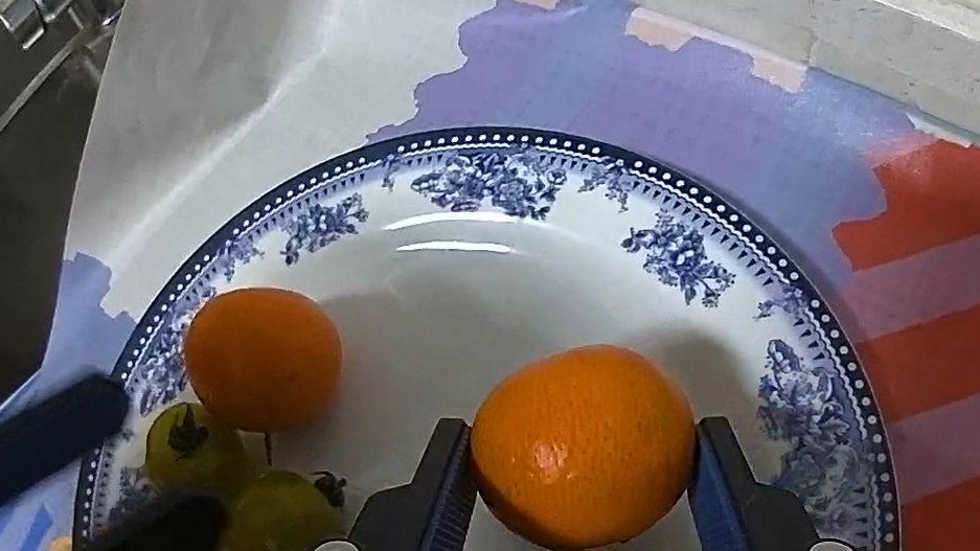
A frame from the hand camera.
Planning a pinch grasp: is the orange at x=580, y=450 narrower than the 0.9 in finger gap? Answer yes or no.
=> No.
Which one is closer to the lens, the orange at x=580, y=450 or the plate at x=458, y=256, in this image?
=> Pretty sure it's the orange.
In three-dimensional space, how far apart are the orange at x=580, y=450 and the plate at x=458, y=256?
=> approx 3.4 in
